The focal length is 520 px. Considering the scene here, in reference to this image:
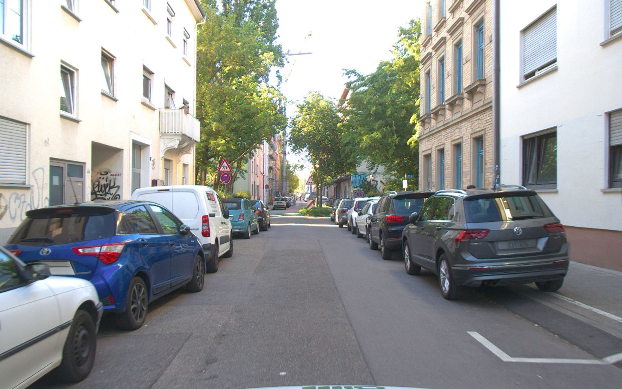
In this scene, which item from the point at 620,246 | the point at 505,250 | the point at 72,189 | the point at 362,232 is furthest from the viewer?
the point at 362,232

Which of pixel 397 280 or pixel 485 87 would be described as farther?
pixel 485 87

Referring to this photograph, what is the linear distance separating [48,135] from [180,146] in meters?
11.4

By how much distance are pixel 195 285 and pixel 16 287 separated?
5.21 metres

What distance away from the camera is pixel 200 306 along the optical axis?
7.65m

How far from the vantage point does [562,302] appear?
24.7ft

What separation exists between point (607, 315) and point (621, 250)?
3.72m

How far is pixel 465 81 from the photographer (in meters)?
19.0

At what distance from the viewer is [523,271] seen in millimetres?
7063

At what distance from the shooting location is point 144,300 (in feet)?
20.0

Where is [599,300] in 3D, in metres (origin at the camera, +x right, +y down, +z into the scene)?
(4.11, 1.51, 7.58)

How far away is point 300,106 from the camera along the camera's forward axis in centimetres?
4667

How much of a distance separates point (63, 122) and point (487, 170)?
12.4 meters

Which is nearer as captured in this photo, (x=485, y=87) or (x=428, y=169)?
(x=485, y=87)

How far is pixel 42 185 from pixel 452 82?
14987mm

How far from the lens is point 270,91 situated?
147ft

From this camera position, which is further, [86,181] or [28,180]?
[86,181]

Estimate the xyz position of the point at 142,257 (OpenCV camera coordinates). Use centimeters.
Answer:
(-210, 76, 633)

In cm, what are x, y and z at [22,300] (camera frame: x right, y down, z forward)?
(-200, 71, 356)

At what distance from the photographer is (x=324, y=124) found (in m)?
42.8

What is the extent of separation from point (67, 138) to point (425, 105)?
657 inches

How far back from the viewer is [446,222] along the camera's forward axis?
27.8ft

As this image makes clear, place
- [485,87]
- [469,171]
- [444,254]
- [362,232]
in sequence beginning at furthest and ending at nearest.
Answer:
[362,232], [469,171], [485,87], [444,254]
